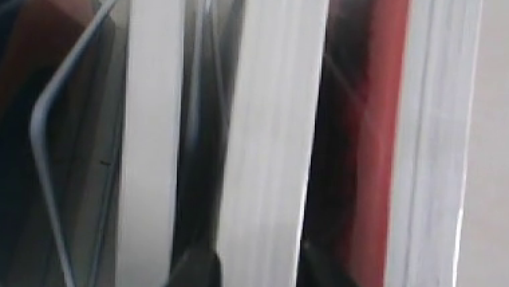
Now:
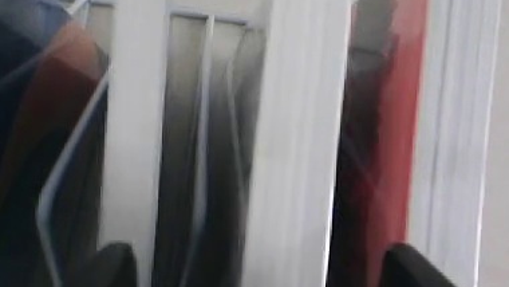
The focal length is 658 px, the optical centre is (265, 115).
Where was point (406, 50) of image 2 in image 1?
out of view
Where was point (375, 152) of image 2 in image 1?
[366, 70]
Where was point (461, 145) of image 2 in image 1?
[451, 55]
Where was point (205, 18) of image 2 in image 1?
out of view
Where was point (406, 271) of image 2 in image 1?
on the gripper
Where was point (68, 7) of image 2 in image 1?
out of view
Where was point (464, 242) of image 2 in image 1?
[452, 149]
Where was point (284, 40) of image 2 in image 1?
out of view
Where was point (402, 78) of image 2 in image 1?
out of view
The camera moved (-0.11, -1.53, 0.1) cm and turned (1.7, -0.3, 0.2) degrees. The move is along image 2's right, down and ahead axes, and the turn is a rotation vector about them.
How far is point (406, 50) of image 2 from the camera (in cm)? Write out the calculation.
Same point in image 1: out of view, so can't triangulate
Depth ≈ 15.1 cm
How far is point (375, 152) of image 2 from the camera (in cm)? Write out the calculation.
Same point in image 1: (366, 70)
Lens distortion: small
Corrected for the turn = (366, 70) rotated by (-1.7, 0.3, -0.2) degrees = (369, 89)
Disparity in y = 89 − 152 = -63 px
Pixels from centre = 89 − 115 = -26 px
Depth = (focal length × move down − pixels from centre × move ahead) / disparity = (658 × (-1.53) − (-26) × 0.1) / (-63) = (-1006.74 − (-2.6)) / (-63) = -1004.14 / (-63) = 15.9 cm
